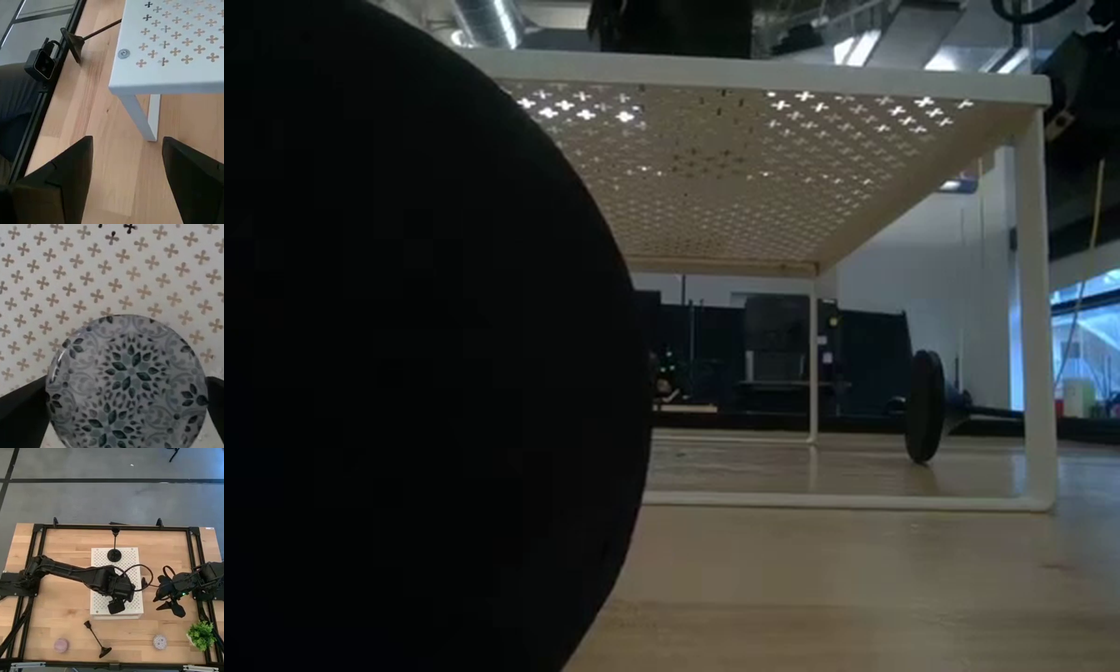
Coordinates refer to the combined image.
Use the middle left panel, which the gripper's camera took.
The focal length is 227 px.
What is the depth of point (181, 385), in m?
0.092
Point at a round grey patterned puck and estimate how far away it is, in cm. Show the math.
Pixel: (126, 392)
Opposite edges: (46, 392), (207, 392)
Size in the image = 207 - 46 = 161 px
Physical size ≈ 6.6 cm
Distance = focal length * physical size / size in the image = 227 * 6.6 / 161 = 9.3 cm
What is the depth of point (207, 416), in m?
0.118
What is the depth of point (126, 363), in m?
0.092
